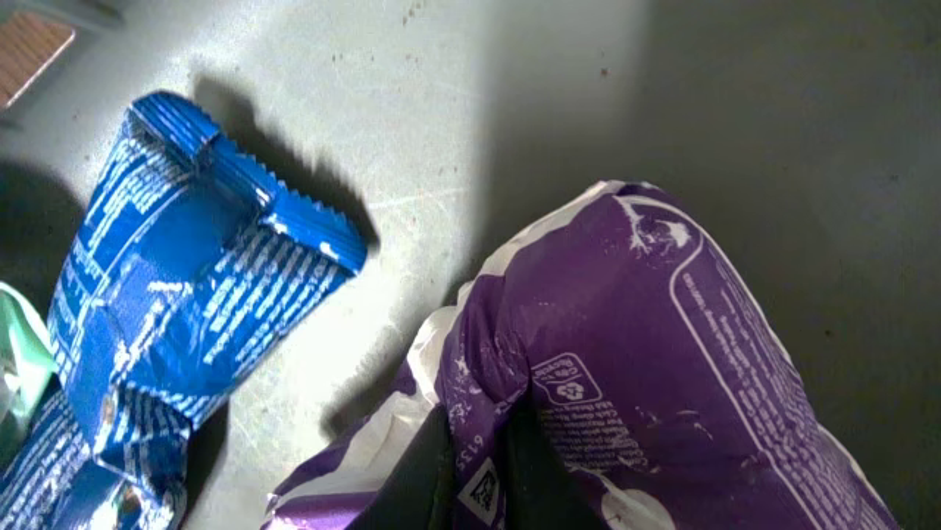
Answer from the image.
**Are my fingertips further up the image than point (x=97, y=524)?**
Yes.

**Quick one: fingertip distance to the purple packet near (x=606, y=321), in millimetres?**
The purple packet near (x=606, y=321) is 40 mm away.

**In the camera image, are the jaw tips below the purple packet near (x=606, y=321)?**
Yes.

